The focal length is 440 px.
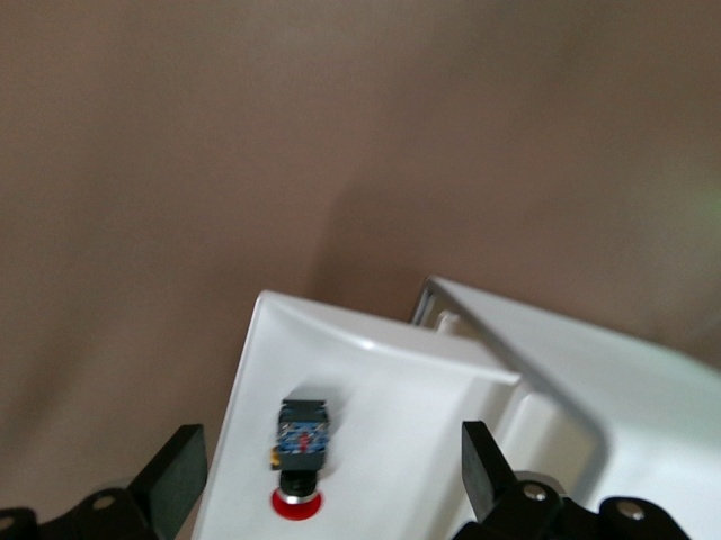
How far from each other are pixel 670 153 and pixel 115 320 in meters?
0.614

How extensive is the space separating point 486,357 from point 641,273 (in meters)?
0.341

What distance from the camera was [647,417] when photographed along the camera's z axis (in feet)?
0.786

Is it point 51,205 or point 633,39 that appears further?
point 633,39

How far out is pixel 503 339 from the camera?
0.309 meters

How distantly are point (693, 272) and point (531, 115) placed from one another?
29.9 centimetres

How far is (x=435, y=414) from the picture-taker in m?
0.337

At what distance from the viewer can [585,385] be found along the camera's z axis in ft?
0.861

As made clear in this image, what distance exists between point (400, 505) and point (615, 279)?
362mm

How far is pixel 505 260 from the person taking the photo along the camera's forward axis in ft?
1.573

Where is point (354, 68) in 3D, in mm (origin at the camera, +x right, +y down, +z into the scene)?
(-8, -187, 398)

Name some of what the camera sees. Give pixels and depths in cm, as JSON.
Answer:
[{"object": "drawer", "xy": [372, 343], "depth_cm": 25.3}, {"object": "red button", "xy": [300, 450], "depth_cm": 29.0}]

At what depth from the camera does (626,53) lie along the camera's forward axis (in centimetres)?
43.7

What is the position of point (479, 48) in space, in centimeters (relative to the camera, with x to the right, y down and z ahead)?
(11.0, -21.2, 41.2)

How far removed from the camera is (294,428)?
0.946 ft

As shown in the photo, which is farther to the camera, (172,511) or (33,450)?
(33,450)

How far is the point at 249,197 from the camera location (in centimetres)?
41.5

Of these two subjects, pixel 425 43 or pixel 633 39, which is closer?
pixel 425 43
